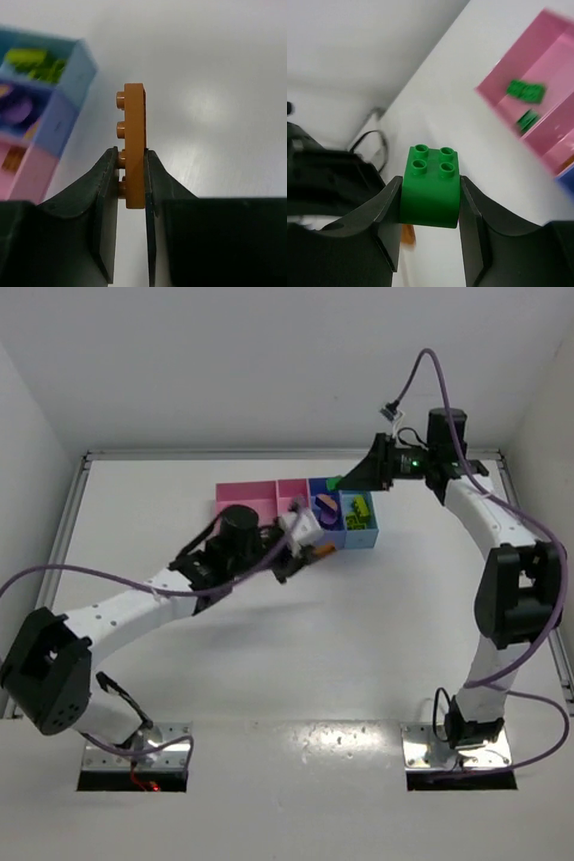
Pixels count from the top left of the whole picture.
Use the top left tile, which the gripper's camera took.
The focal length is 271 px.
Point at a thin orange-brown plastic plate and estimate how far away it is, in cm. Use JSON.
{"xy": [133, 129], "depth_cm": 13.5}
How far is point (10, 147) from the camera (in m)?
0.383
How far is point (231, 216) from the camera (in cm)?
3.3
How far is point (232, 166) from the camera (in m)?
0.337
